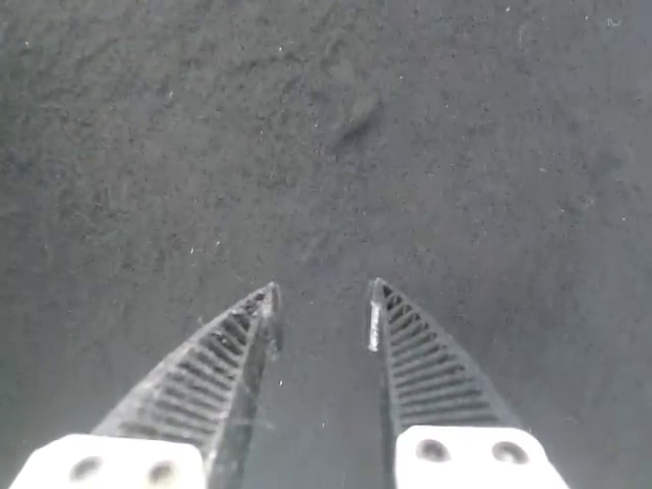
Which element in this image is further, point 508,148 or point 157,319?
point 508,148

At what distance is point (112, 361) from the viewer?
194 mm

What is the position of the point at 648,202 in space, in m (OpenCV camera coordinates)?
(0.175, -0.019, 0.247)

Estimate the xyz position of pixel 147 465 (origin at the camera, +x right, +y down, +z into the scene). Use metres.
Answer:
(-0.028, 0.036, 0.074)

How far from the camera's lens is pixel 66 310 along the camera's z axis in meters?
0.192

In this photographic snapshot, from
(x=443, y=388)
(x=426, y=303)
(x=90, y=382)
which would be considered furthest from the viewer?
(x=426, y=303)

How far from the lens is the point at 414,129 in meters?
0.223

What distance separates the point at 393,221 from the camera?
0.719ft

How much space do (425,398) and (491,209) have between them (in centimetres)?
15.8

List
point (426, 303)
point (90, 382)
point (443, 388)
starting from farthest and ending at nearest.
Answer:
point (426, 303) → point (90, 382) → point (443, 388)

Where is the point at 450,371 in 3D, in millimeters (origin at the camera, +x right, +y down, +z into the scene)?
(28, 28, 99)

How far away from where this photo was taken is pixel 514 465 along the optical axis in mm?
75

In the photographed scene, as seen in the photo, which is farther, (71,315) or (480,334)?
(480,334)

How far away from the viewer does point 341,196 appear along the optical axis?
21.5cm

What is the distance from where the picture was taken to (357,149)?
0.217 meters

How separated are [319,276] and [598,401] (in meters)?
0.158

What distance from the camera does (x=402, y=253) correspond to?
0.719ft

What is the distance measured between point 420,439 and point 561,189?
0.656 ft

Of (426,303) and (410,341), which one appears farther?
(426,303)

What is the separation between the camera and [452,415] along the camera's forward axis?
8.8 centimetres

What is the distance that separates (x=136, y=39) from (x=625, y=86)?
0.808 ft

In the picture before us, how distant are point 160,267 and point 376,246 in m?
0.097

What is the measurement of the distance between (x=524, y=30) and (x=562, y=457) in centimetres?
21.5
